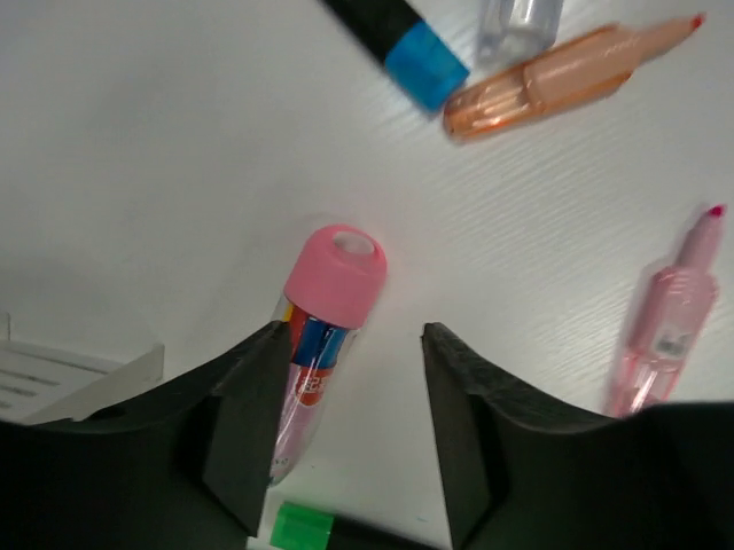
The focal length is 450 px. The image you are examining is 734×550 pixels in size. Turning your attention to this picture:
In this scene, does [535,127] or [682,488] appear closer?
[682,488]

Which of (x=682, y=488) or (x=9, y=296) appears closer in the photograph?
(x=682, y=488)

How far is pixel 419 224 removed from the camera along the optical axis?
0.221 meters

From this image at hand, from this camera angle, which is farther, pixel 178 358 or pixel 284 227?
pixel 178 358

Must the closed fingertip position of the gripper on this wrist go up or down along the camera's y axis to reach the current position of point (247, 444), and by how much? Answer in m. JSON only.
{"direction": "down", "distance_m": 0.023}

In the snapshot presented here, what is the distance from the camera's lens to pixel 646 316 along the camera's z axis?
210mm

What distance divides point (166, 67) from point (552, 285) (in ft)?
0.722

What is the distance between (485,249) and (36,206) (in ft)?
0.796

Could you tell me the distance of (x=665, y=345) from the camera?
206 mm

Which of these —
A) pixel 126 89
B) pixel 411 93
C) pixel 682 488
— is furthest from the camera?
pixel 126 89

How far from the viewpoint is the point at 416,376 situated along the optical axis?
0.235 m

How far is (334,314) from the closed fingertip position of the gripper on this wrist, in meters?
0.047

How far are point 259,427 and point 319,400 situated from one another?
0.098 m

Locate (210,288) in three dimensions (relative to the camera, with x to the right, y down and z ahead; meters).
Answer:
(-0.086, 0.003, 0.240)

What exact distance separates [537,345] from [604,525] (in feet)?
0.629

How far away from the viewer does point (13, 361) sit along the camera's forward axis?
228 millimetres

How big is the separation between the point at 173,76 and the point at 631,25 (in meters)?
0.215

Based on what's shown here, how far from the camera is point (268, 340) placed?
0.428 ft

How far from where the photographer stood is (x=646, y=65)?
0.647 ft

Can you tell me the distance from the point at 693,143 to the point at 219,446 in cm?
22.9

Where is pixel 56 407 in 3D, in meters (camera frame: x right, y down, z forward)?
(-0.132, 0.053, 0.186)

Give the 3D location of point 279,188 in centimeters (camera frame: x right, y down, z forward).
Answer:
(-4.6, -4.7, 22.6)

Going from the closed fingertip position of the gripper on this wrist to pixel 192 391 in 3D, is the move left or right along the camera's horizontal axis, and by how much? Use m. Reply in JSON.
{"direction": "left", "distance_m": 0.029}

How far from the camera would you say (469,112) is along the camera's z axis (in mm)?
203

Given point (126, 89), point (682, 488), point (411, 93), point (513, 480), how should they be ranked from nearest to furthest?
point (682, 488) → point (513, 480) → point (411, 93) → point (126, 89)

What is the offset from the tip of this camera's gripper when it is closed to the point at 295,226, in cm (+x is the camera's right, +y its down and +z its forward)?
(-3.2, -4.4, 7.9)

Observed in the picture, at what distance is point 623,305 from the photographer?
0.710 feet
